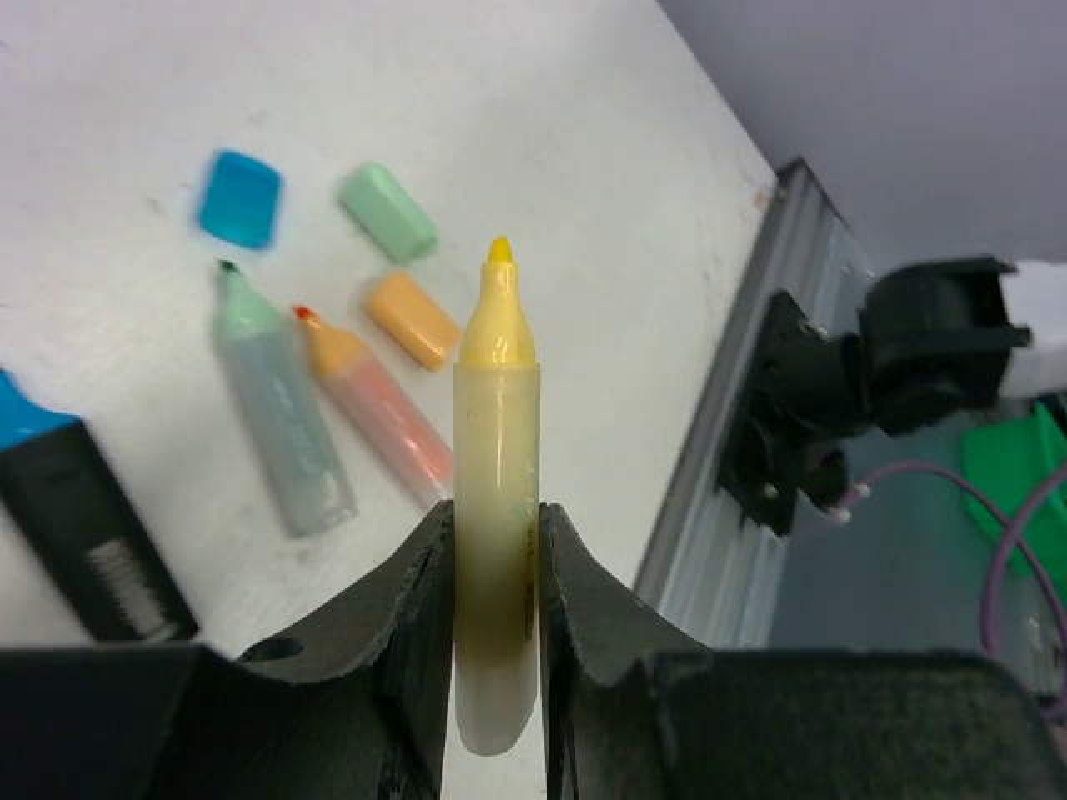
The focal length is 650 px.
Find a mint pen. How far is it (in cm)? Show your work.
Pixel: (272, 382)
Endpoints: (227, 261), (325, 529)
Apparent size = sqrt((325 - 227)**2 + (529 - 261)**2) = 285 px
True size ~ 10.2 cm
Depth = focal length * true size / apparent size = 650 * 10.2 / 285 = 23.3 cm
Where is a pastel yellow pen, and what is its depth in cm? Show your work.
Pixel: (497, 374)
Endpoints: (455, 496), (537, 496)
Apparent size = 537 - 455 = 82 px
True size ~ 1.7 cm
Depth = focal length * true size / apparent size = 650 * 1.7 / 82 = 13.5 cm
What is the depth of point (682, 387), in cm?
41.2
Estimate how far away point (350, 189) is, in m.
0.27
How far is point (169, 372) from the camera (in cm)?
21.7
